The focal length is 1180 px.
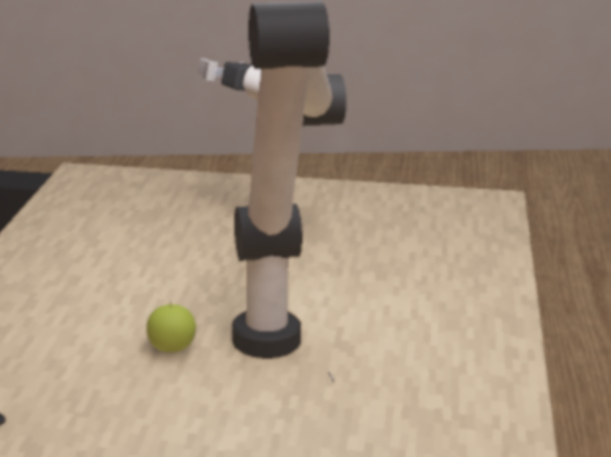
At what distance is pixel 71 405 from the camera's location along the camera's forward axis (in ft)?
4.96

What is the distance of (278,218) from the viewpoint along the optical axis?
5.105 feet

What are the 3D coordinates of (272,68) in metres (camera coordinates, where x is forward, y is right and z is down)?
(1.386, -0.039, -0.187)

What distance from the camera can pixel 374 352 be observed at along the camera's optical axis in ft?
5.46

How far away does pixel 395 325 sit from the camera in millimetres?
1740

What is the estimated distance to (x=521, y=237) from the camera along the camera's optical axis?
2.05 metres

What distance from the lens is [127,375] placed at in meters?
1.59

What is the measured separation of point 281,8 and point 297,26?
0.03 m

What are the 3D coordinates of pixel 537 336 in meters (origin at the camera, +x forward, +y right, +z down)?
(1.719, 0.337, 0.157)

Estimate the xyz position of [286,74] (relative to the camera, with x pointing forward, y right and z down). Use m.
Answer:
(1.392, -0.023, -0.181)

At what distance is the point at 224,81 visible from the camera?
1.88 metres

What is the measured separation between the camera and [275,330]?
5.388ft

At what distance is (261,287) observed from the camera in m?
1.61
